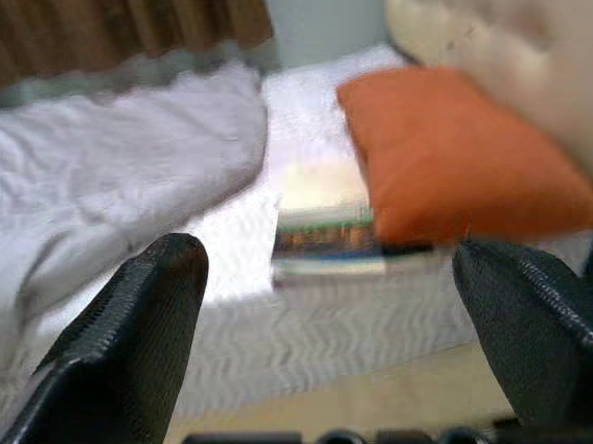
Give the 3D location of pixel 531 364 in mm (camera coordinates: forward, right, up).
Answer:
(71, 40, -24)

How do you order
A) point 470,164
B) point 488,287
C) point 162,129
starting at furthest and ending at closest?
point 162,129, point 470,164, point 488,287

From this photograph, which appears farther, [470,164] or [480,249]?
[470,164]

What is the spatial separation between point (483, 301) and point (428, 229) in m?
0.34

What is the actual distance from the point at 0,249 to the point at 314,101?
2.227 ft

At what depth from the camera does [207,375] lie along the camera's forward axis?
56.1 cm

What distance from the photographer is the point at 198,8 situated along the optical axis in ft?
3.59

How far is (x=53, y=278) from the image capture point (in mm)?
527

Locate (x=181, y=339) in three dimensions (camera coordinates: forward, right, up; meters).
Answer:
(0.082, -0.022, -0.023)

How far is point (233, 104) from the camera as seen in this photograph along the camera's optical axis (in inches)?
38.66

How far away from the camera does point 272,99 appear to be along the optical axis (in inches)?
41.37

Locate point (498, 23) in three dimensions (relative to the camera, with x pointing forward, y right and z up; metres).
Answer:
(0.626, 0.305, 0.300)

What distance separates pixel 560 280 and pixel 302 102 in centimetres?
96.2

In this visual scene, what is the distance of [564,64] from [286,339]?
1.541 ft

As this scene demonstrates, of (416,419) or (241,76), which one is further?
(241,76)

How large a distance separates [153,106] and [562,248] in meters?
0.96

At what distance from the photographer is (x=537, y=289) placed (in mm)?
70

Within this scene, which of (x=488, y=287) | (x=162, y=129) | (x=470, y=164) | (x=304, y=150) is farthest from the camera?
(x=162, y=129)

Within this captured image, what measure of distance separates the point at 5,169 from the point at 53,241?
1.682ft

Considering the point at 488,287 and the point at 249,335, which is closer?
the point at 488,287

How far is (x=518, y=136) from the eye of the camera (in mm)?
476

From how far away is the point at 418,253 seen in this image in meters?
0.50

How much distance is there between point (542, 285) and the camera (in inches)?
2.77
